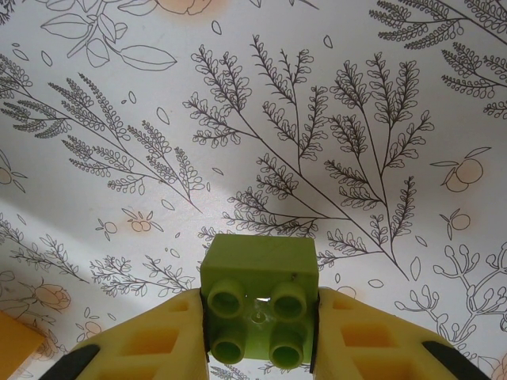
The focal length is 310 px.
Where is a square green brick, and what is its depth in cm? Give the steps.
Location: (259, 280)
Edges: (255, 358), (261, 236)
Size in pixels = sqrt((261 - 255)^2 + (358 - 236)^2) = 122 px
Physical size: about 3.5 cm
Depth = focal length * physical size / size in pixels = 310 * 3.5 / 122 = 8.9 cm
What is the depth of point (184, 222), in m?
0.13
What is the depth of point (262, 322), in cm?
8.5
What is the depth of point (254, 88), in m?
0.11
